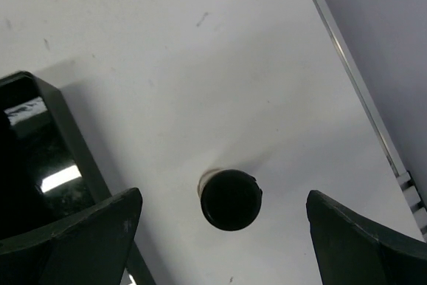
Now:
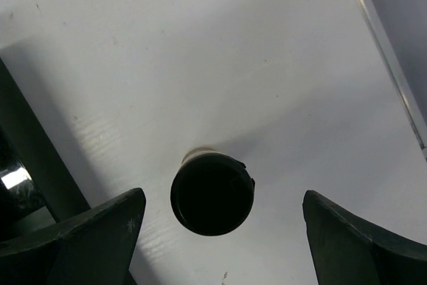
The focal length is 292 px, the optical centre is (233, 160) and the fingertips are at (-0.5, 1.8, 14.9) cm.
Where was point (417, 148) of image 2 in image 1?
[392, 176]
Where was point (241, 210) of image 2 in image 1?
[252, 211]
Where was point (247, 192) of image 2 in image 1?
[256, 199]
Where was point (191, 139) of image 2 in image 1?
[208, 162]
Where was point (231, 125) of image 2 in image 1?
[241, 152]
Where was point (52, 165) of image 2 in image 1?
[97, 178]
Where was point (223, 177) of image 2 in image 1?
[240, 186]
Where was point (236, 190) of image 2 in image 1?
[248, 197]
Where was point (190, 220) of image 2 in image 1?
[214, 216]
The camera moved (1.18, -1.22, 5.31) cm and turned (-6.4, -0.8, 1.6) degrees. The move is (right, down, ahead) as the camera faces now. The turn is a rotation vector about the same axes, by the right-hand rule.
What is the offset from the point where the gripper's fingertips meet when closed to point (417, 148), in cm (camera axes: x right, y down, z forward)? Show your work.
Match in image 1: (392, 176)
Lens distortion: small
Without the rotation = (392, 176) rotated by (6.4, 0.8, -1.6) degrees = (397, 139)
Parallax in x = 397 − 417 = -20 px
Pixels from centre = 397 − 233 = 164 px
Depth = (focal length × move right − pixels from centre × move ahead) / parallax = (292 × 1.18 − 164 × 5.31) / (-20) = (344.56 − 870.84) / (-20) = -526.28 / (-20) = 26.3 cm
Right of the camera ≈ 16.8 cm
Down from the camera ≈ -1.0 cm
From the fingertips = (right, down, depth) − fingertips = (16.8, -1.0, 26.3) − (-0.5, 1.8, 14.9) = (17.3, -2.8, 11.4) cm
If I closed now, would that point be between the fingertips? no
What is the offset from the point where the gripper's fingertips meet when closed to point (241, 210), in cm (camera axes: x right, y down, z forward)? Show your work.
Match in image 1: (252, 211)
Lens distortion: small
Without the rotation = (252, 211) rotated by (6.4, 0.8, -1.6) degrees = (257, 177)
Parallax in y = 177 − 210 = -33 px
Pixels from centre = 177 − 160 = 17 px
Depth = (focal length × move down − pixels from centre × move ahead) / parallax = (292 × (-1.22) − 17 × 5.31) / (-33) = (-356.24 − 90.27) / (-33) = -446.51 / (-33) = 13.5 cm
Right of the camera = (x − centre x) × depth / focal length = (241 − 233) × 13.5 / 292 = 0.4 cm
Down from the camera = (y − centre y) × depth / focal length = (210 − 160) × 13.5 / 292 = 2.3 cm
From the fingertips = (right, down, depth) − fingertips = (0.4, 2.3, 13.5) − (-0.5, 1.8, 14.9) = (0.9, 0.5, -1.4) cm
If I closed now, would that point be between the fingertips? yes
